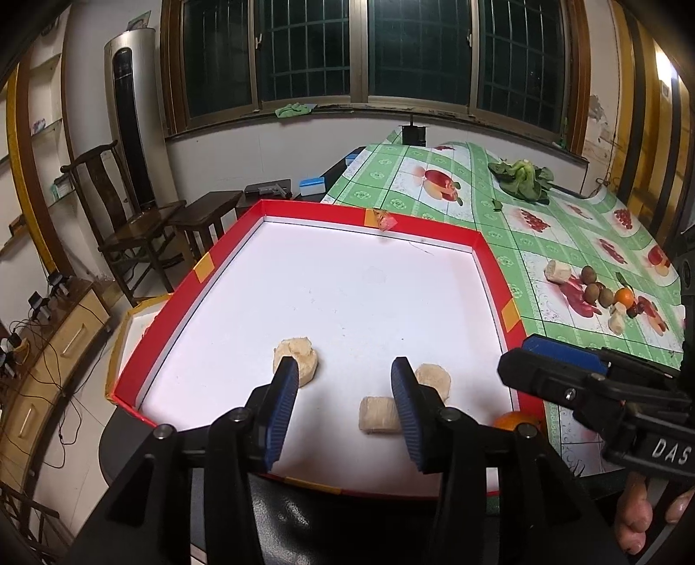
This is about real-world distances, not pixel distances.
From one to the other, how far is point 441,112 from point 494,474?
1508mm

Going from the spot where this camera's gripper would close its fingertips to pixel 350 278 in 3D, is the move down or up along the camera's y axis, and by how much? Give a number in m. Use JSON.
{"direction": "up", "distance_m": 0.049}

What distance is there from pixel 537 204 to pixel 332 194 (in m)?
0.460

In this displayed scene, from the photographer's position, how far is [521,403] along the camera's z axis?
13.9 centimetres

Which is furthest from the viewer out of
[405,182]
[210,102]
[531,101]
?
[210,102]

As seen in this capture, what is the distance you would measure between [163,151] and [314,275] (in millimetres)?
1755

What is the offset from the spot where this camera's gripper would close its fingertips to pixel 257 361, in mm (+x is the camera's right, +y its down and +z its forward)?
(-58, 10, 39)

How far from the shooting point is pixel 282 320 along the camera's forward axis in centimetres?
19.7

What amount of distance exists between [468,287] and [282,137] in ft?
4.758

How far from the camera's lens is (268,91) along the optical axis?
1272 mm

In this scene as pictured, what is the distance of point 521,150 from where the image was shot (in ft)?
3.446

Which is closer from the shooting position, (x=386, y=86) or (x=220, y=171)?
(x=386, y=86)

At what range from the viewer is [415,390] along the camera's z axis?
0.092 m

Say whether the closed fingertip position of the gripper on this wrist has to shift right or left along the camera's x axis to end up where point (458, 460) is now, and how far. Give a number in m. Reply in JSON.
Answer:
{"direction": "right", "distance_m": 0.030}

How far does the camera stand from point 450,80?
1.038 metres

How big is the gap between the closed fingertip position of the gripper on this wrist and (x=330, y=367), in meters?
0.041

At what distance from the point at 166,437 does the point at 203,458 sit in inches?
0.54

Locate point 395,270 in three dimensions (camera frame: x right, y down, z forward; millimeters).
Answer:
(48, -22, 248)

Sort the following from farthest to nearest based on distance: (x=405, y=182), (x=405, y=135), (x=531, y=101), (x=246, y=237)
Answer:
(x=531, y=101) → (x=405, y=135) → (x=405, y=182) → (x=246, y=237)

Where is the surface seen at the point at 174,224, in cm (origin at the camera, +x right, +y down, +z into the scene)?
(-83.0, -34.3, 108.5)

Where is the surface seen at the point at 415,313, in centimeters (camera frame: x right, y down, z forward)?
(5.6, 1.5, 20.9)

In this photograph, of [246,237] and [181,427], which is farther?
[246,237]

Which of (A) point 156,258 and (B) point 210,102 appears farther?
(B) point 210,102

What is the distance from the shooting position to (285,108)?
3.825 ft

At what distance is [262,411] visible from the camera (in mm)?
81

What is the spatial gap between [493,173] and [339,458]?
0.628 m

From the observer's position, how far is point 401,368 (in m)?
0.110
